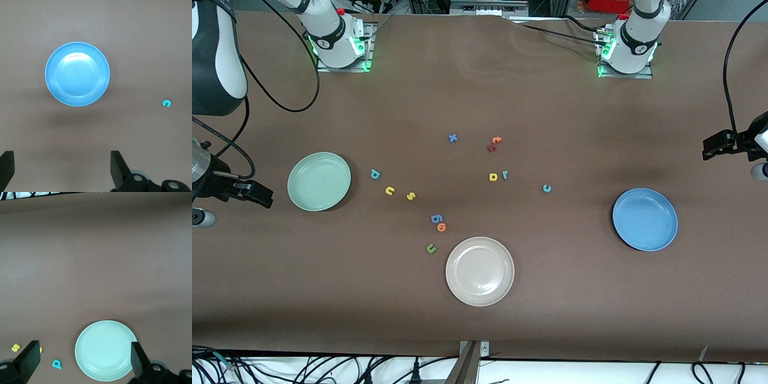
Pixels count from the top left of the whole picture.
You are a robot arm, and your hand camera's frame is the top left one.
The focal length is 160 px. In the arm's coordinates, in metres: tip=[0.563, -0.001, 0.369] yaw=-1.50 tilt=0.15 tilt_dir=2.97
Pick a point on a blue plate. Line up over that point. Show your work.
Blue plate: pixel (77, 73)
Where the gripper would land: (73, 85)
Offset right in the picture ≈ 0.012 m
Offset up in the picture ≈ 0.037 m
Picture right, in the arm's axes = (cos(yaw), sin(yaw)) = (cos(-1.50), sin(-1.50)) = (0.071, -0.997)
Picture up, in the arm's axes = (-sin(yaw), cos(yaw)) = (0.997, 0.071)
Move = offset right × picture right + offset up × picture up = 0.012 × (0.071, -0.997) + 0.037 × (0.997, 0.071) = (0.038, -0.009) m
Goal = tip + move = (0.563, -0.001) + (0.038, -0.009) = (0.601, -0.010) m
Length of the move = √(0.038² + (-0.009)²) = 0.039 m
Already lined up (within 0.02 m)? 0.039 ≥ 0.02, so no
